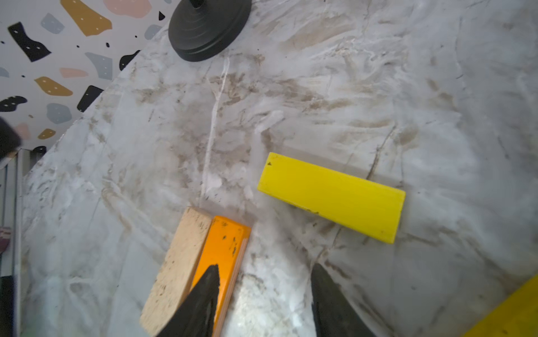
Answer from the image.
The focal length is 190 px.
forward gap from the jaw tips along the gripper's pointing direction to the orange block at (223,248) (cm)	3.6
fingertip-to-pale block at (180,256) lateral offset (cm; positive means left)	+6.8
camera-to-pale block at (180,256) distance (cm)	14.9
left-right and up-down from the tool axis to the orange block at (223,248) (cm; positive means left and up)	(+3.1, -2.3)
